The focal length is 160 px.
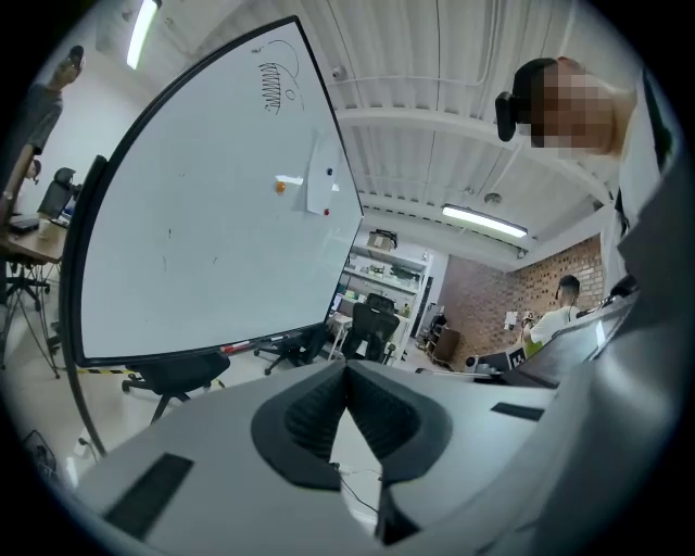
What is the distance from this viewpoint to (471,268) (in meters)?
3.919

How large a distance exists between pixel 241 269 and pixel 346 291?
2.566m

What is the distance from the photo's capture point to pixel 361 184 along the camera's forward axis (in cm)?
289.6

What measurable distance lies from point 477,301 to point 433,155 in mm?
3655

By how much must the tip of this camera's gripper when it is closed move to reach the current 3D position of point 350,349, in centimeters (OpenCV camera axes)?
(1.0, 94.0, 203.4)

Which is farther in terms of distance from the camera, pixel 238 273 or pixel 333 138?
pixel 333 138

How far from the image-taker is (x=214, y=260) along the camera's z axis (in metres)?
0.368

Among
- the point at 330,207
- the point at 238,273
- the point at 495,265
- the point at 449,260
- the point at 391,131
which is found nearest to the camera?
the point at 238,273

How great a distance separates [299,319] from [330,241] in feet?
1.765

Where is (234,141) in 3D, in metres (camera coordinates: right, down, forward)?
(-0.281, -0.333, 0.281)

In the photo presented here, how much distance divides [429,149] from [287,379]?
248.8 centimetres

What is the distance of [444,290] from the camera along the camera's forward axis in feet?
14.447

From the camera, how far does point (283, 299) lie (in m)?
0.758

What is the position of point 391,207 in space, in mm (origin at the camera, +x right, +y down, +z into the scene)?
(877, -1433, 3163)

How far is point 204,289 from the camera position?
360mm

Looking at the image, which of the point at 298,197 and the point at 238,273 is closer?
the point at 238,273

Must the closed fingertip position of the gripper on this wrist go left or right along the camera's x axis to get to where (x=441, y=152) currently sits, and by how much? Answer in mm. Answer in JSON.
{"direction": "right", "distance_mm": 1138}

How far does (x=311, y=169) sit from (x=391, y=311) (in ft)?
5.768

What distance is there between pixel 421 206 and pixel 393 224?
2.354 feet

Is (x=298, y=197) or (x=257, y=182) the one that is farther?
(x=298, y=197)

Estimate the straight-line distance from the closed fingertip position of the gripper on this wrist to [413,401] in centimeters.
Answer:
5.7

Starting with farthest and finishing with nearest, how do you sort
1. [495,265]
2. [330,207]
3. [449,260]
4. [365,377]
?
1. [449,260]
2. [495,265]
3. [330,207]
4. [365,377]

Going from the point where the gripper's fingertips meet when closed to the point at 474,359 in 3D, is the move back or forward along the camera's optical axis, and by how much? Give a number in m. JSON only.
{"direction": "forward", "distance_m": 0.104}

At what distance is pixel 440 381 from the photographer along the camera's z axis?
2.65 inches

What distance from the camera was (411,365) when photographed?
12.727 feet

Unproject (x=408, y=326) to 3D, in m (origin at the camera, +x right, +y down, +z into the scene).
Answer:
(0.918, 0.754, 2.366)

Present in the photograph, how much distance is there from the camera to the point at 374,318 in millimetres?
1947
